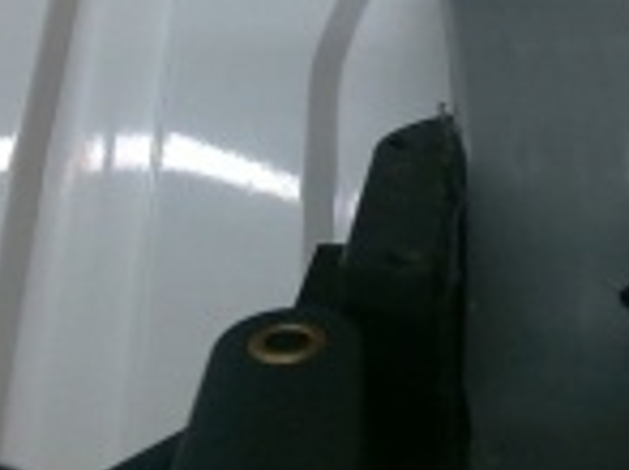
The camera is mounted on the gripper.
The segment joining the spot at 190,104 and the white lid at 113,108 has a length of 1.4 centimeters.
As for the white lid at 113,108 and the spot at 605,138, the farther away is the white lid at 113,108.
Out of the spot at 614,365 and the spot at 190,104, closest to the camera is the spot at 614,365.
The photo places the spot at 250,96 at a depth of 16.8 centimeters.
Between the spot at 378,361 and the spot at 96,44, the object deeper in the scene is the spot at 96,44.
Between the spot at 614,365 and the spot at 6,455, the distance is 10.8 centimeters.
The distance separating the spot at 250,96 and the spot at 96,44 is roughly 3.3 centimeters.
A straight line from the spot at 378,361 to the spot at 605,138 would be 3.3 centimeters long.
